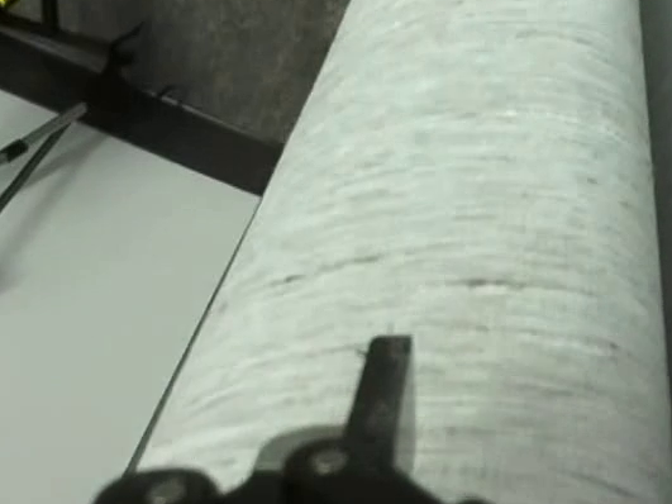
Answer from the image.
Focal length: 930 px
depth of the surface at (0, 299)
1.98 metres
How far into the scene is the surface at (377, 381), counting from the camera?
0.14 metres
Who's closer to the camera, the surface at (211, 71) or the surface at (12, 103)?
the surface at (211, 71)
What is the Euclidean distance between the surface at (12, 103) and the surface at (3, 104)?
0.02 metres
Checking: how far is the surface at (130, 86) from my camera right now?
2.02 metres
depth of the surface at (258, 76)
1.88 metres
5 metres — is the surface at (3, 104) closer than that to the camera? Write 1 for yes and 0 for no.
1
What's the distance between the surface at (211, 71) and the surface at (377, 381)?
1.83 metres
